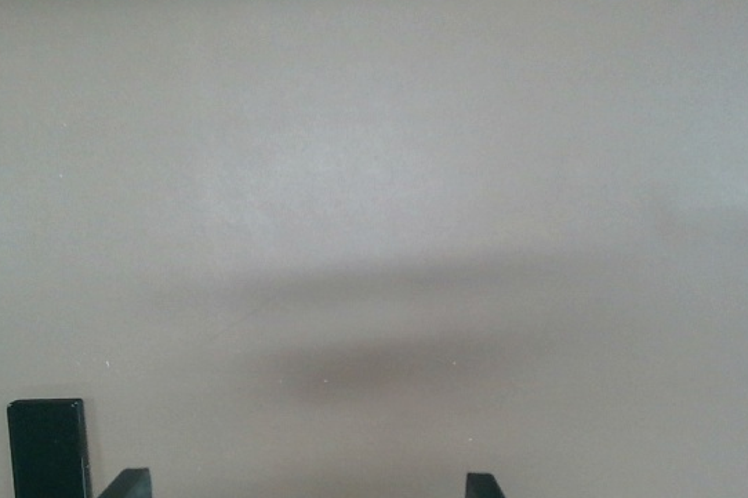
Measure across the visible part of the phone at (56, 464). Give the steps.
Physical span ≈ 7.5 cm
Opposite edges: (13, 468), (88, 462)
Span in the image = √((88 - 13)² + (468 - 462)²) = 75 px
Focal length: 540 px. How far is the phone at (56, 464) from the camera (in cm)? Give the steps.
Depth = focal length · physical span / span in the image = 540 · 7.5 / 75 = 54.0 cm
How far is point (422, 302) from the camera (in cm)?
51.6
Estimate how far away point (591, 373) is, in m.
0.526
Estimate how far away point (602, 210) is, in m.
0.505
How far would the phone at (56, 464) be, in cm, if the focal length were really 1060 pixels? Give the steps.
Depth = focal length · physical span / span in the image = 1060 · 7.5 / 75 = 106.0 cm
